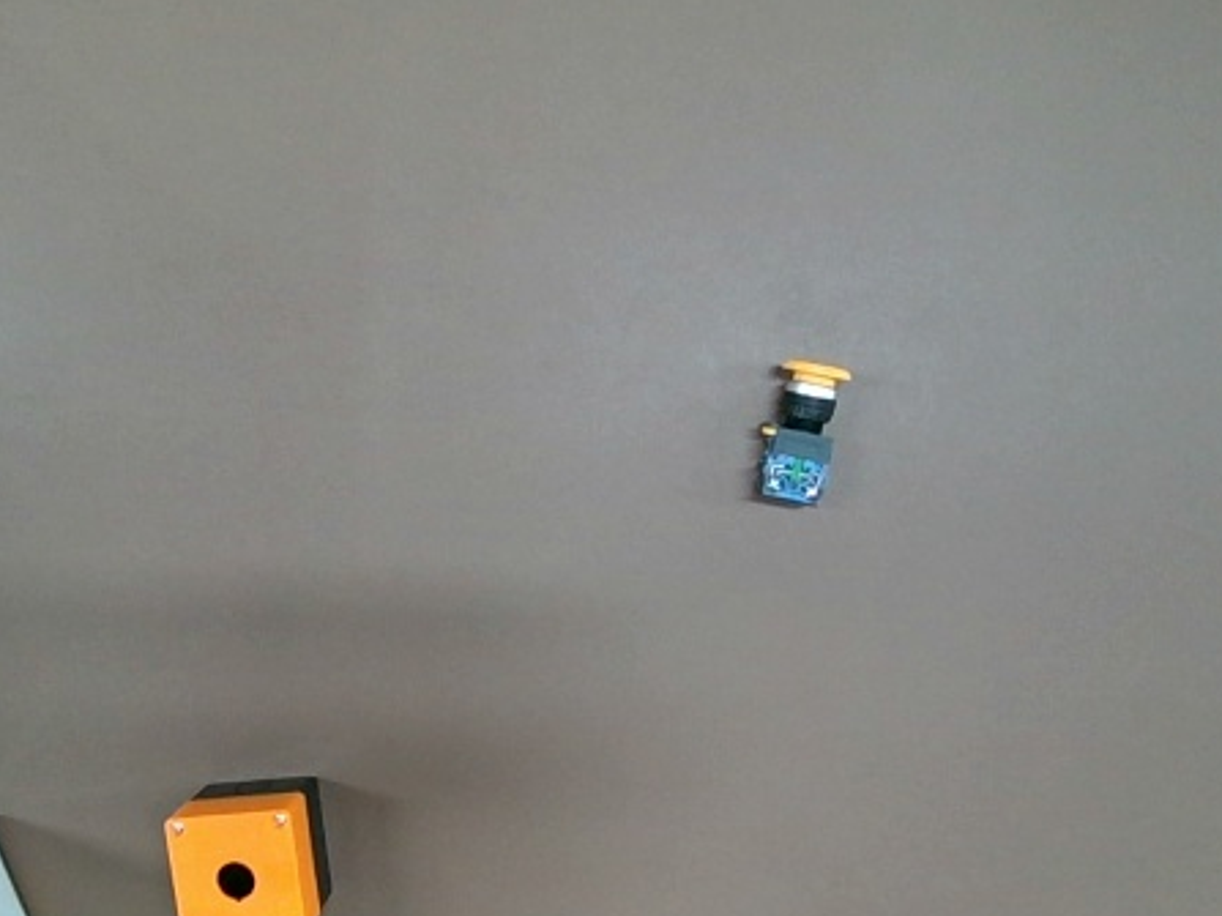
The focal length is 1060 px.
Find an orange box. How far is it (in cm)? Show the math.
Position in the image: (247, 851)
Edges: (170, 869), (326, 857)
Size in pixels = sqrt((326 - 170)^2 + (869 - 857)^2) = 156 px
True size ≈ 8.6 cm
Depth = focal length * true size / size in pixels = 1060 * 8.6 / 156 = 58.4 cm
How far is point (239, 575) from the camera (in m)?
0.63
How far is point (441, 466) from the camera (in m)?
0.61
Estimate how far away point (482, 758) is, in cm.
64.0
